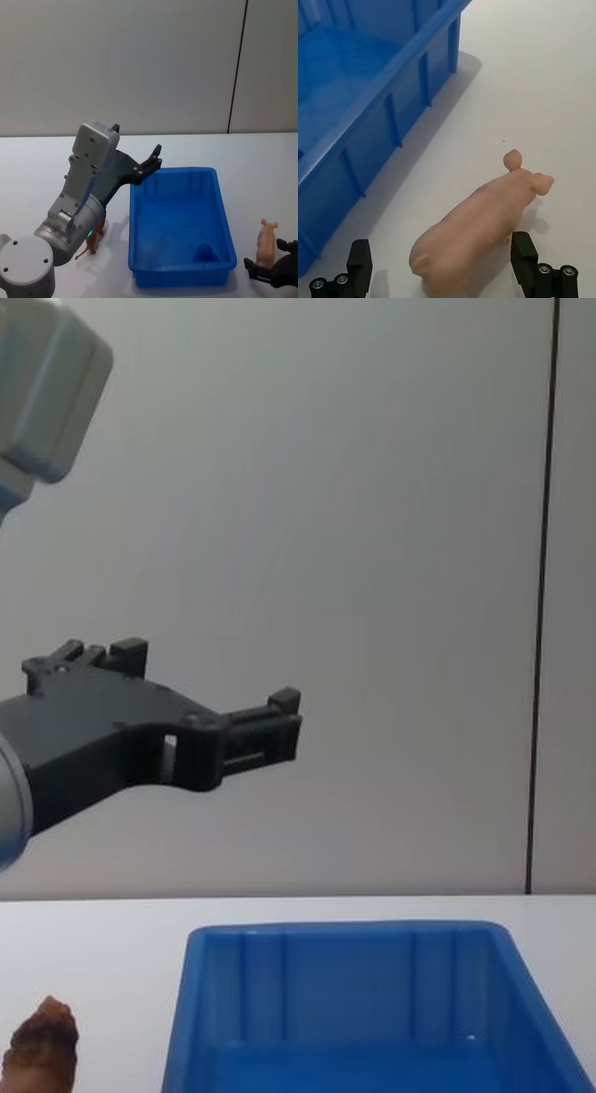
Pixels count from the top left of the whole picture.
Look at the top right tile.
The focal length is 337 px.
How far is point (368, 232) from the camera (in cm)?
20.9
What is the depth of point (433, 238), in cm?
15.6
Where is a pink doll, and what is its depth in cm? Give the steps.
Location: (479, 216)
Opposite edges: (457, 205), (498, 246)
Size in the image = √((498 - 457)² + (246 - 205)²) = 58 px
True size ≈ 2.8 cm
Distance from the camera = focal length × true size / size in the image = 337 × 2.8 / 58 = 16.3 cm
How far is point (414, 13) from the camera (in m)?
0.29
